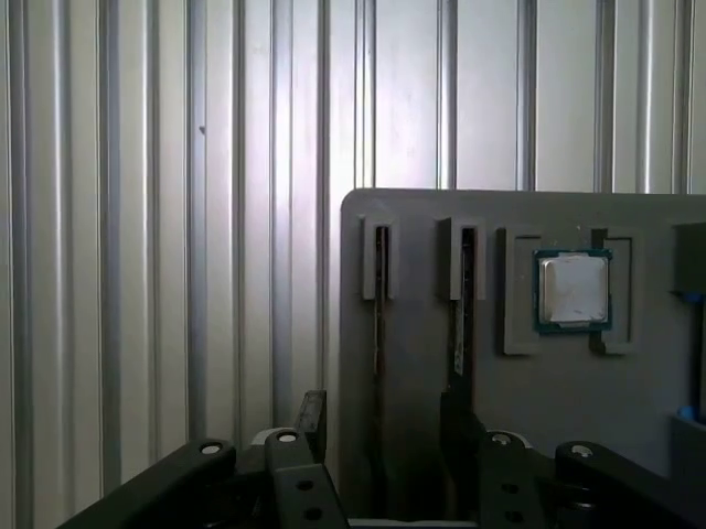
how far away is the ram at pixel (377, 332) from the camera in this shot
Answer:
19.3 centimeters
Quick one: depth of the slatted table at pixel (145, 220)?
Answer:
20.2 centimeters
Range to the square silver chip at pixel (573, 289)?
Answer:
19.2 centimeters
Measure the straight-line distance from the square silver chip at pixel (573, 289) to pixel (25, 315).
Answer:
25.0 centimeters
Pixel (72, 505) — depth?
Answer:
20.3 centimeters
What's the distance from my viewpoint to pixel (555, 224)?
Answer:
20.1 centimeters
Judging from the image, how far is the grey tray at pixel (419, 220) from the slatted table at pixel (145, 220)?
Answer:
12.7 centimeters
how far pixel (147, 291) from the ram at pixel (377, 332)
Answer:
10.9 centimeters
